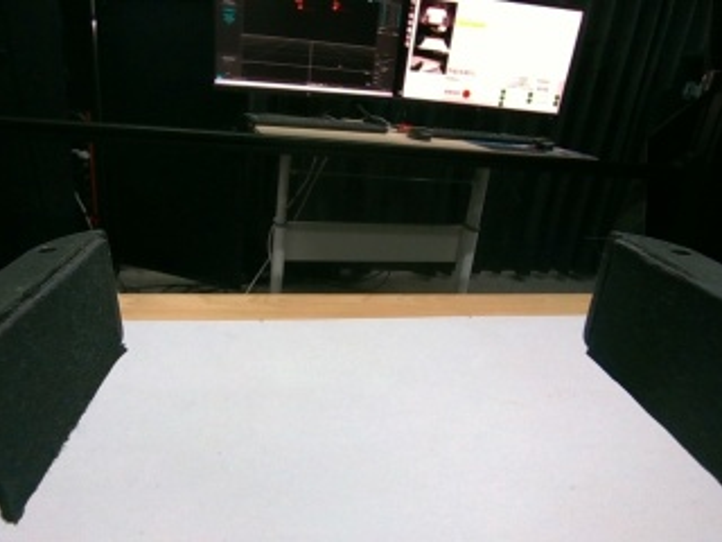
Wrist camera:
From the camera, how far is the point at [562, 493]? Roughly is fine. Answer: 0.3 metres
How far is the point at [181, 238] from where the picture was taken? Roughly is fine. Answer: 2.0 metres
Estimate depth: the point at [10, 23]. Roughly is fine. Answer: 1.2 metres
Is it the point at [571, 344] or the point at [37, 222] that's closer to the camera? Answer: The point at [571, 344]
